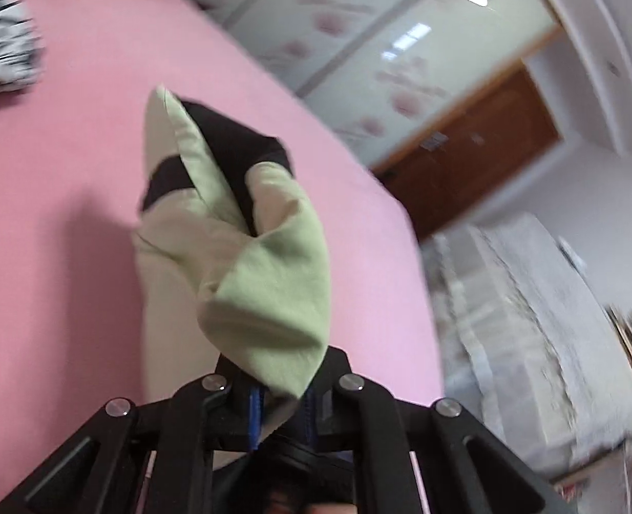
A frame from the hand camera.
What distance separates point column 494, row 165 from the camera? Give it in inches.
118.0 inches
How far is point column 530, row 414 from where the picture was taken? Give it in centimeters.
104.6 centimeters
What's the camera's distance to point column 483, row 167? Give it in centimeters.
303.0 centimeters
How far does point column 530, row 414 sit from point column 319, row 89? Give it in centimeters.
250.3 centimeters
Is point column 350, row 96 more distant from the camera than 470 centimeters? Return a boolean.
false
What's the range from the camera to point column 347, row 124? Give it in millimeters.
2454 millimeters
